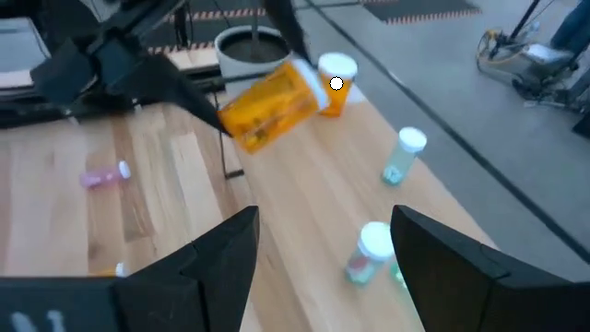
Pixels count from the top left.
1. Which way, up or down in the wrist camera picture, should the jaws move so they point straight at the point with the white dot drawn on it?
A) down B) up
B
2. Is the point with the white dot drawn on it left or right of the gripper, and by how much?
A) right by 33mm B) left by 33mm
A
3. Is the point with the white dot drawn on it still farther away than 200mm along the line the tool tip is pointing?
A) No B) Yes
B
